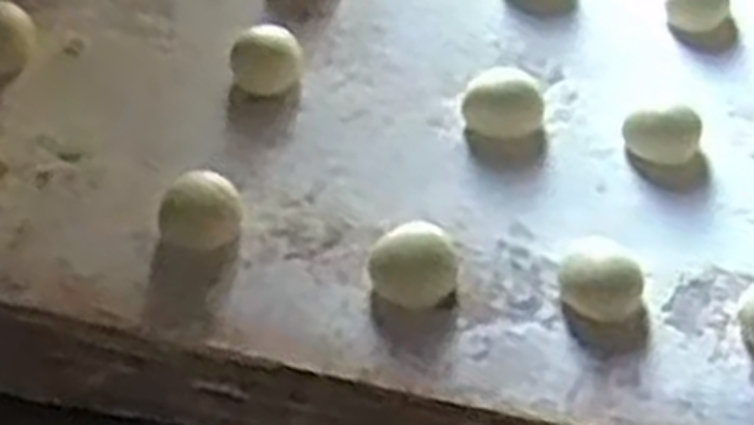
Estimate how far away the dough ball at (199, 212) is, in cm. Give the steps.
Edge pixels: (157, 212), (243, 212)
Real size ≈ 3.4 cm
Size in pixels = 243 − 157 = 86 px
Focal length ≈ 1410 px
Distance from the camera = focal length × real size ÷ size in pixels = 1410 × 3.4 ÷ 86 = 55.7 cm
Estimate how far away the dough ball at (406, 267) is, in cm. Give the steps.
Edge pixels: (413, 220), (413, 313)
Real size ≈ 3.5 cm
Size in pixels = 313 − 220 = 93 px
Distance from the camera = focal length × real size ÷ size in pixels = 1410 × 3.5 ÷ 93 = 53.1 cm
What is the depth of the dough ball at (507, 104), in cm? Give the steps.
Edge pixels: (459, 104), (545, 104)
Real size ≈ 3.7 cm
Size in pixels = 545 − 459 = 86 px
Distance from the camera = focal length × real size ÷ size in pixels = 1410 × 3.7 ÷ 86 = 60.7 cm
